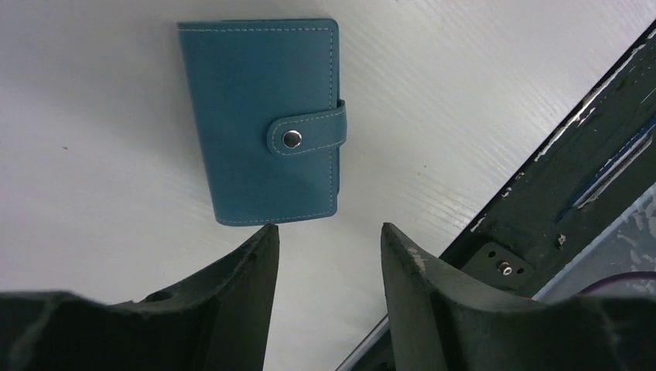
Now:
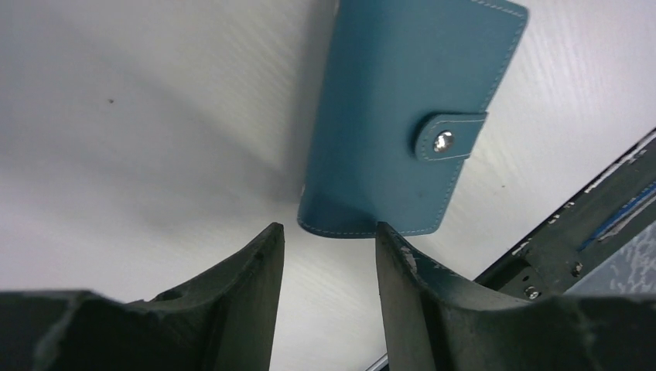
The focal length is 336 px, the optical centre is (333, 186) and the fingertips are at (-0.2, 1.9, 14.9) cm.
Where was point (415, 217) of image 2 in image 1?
[310, 201]
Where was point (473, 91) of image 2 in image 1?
[312, 94]
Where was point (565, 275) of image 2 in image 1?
[548, 249]
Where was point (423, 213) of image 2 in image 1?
[316, 199]
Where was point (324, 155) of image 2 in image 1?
[215, 162]
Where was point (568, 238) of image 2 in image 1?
[535, 209]
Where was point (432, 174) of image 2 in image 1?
[306, 166]
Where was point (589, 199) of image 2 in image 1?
[545, 167]
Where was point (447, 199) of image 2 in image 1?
[334, 185]
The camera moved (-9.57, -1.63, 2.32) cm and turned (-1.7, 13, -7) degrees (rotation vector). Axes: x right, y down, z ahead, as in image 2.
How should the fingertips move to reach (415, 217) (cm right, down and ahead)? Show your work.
Match in image 1: (310, 201)
Lens distortion: small
Without the rotation = (310, 201) rotated by (1.7, -13, 7) degrees = (230, 184)
Shift in x = 230 - 415 = -185 px
Pixels from centre = 230 - 333 = -103 px
Depth = (focal length * move right - pixels from centre * move ahead) / shift = (336 * (-9.57) - (-103) * 2.32) / (-185) = (-3215.52 - (-238.96)) / (-185) = -2976.56 / (-185) = 16.1 cm
Right of the camera = (x - centre x) * depth / focal length = (415 - 333) * 16.1 / 336 = 3.9 cm
Down from the camera = (y - centre y) * depth / focal length = (217 - 186) * 16.1 / 336 = 1.5 cm
From the fingertips = (right, down, depth) - fingertips = (3.9, 1.5, 16.1) - (-0.2, 1.9, 14.9) = (4.1, -0.4, 1.2) cm
Is that point where the fingertips would close? maybe
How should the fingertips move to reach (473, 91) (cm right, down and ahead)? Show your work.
Match in image 1: (312, 94)
Lens distortion: small
Without the rotation = (312, 94) rotated by (1.7, -13, 7) degrees = (245, 73)
Shift in x = 245 - 473 = -228 px
Pixels from centre = 245 - 333 = -88 px
Depth = (focal length * move right - pixels from centre * move ahead) / shift = (336 * (-9.57) - (-88) * 2.32) / (-228) = (-3215.52 - (-204.16)) / (-228) = -3011.36 / (-228) = 13.2 cm
Right of the camera = (x - centre x) * depth / focal length = (473 - 333) * 13.2 / 336 = 5.5 cm
Down from the camera = (y - centre y) * depth / focal length = (91 - 186) * 13.2 / 336 = -3.7 cm
From the fingertips = (right, down, depth) - fingertips = (5.5, -3.7, 13.2) - (-0.2, 1.9, 14.9) = (5.7, -5.6, -1.7) cm
Is that point where the fingertips would close? no
